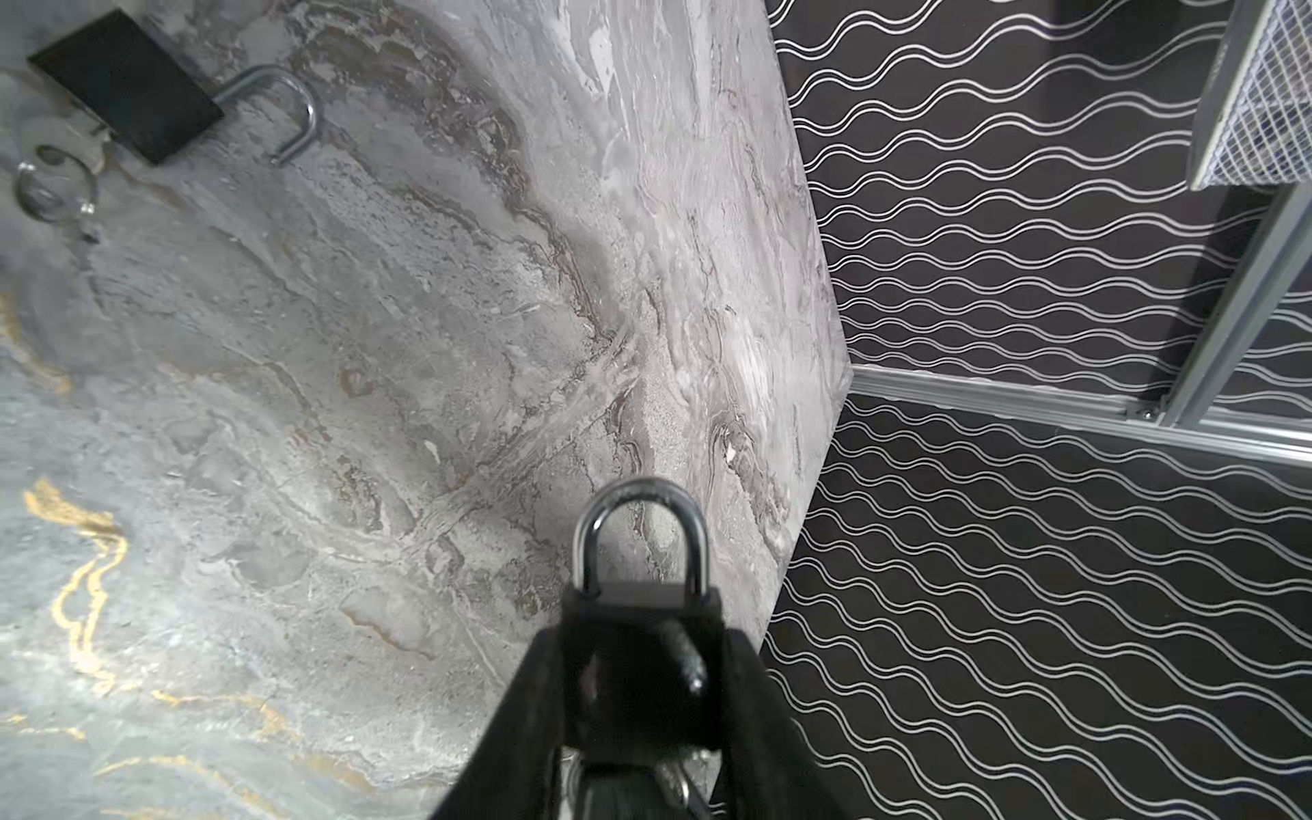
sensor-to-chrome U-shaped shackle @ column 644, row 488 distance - 0.089 metres.
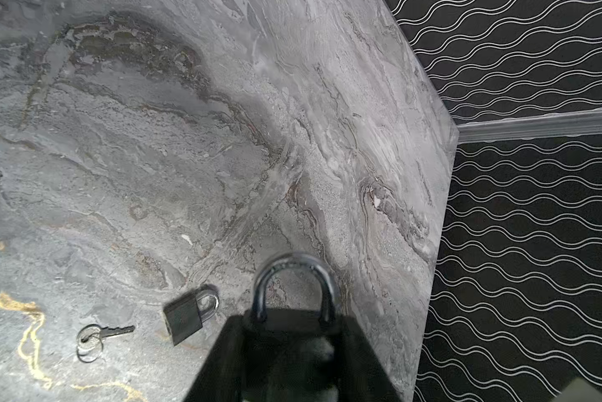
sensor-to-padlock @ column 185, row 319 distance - 0.258 metres.
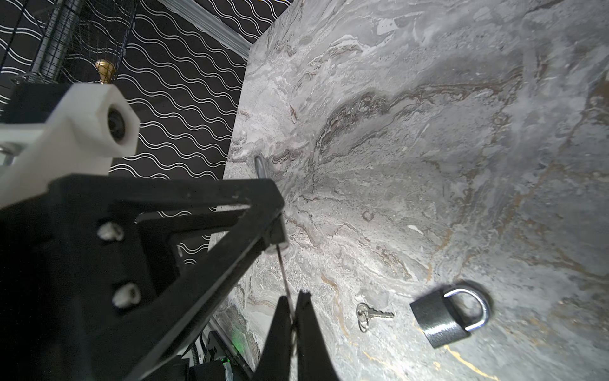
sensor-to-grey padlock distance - 0.164 metres.
